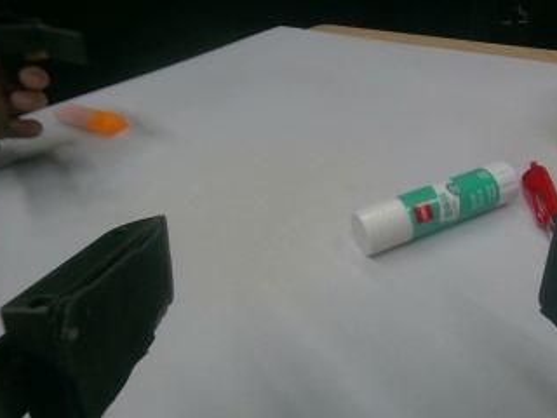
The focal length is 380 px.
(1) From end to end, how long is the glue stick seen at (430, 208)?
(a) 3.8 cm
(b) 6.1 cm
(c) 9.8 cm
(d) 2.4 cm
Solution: (c)
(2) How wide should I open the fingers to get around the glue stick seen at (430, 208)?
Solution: 2.4 cm
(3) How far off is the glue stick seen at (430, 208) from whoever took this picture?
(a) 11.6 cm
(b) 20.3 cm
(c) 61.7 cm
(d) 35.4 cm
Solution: (b)
